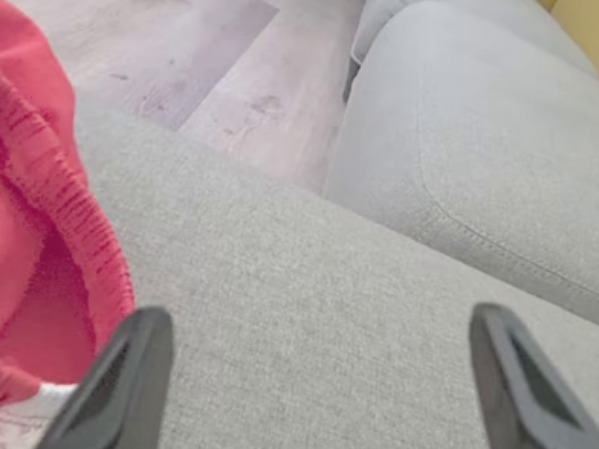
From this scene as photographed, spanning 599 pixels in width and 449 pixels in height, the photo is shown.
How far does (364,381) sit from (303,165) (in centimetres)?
115.4

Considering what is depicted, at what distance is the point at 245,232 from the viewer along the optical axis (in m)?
0.362

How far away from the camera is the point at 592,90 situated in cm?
134.9

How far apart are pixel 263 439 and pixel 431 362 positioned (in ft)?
0.355

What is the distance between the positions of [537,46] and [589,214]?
0.936 m

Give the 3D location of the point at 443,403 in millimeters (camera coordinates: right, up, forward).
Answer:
(60, -75, 306)

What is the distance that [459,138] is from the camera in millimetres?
788

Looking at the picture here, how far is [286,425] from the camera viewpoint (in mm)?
259

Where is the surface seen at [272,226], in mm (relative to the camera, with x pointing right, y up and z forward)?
(-13, -2, 384)

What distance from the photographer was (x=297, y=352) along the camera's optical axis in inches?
11.67

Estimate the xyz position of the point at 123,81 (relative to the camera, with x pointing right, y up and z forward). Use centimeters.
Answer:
(-32.5, 26.3, 140.9)

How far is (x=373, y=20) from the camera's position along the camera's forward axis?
6.002 feet

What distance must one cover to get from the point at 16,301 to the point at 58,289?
0.80 inches

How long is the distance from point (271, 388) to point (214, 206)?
0.416 feet

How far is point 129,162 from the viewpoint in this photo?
0.378m

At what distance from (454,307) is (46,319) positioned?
0.747 feet

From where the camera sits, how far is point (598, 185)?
799mm

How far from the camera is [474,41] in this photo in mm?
1240
